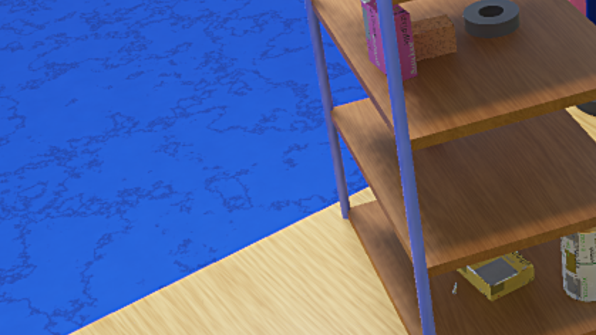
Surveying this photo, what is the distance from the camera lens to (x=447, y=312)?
5.241 feet

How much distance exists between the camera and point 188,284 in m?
1.767

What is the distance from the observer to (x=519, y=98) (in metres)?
1.337

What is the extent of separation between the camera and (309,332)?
1636mm

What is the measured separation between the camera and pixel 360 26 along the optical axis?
154.3 centimetres

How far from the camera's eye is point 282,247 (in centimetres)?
180.2

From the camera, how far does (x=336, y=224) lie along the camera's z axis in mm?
1827

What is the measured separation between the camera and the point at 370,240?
1756 millimetres

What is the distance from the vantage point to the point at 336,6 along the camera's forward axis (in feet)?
5.256
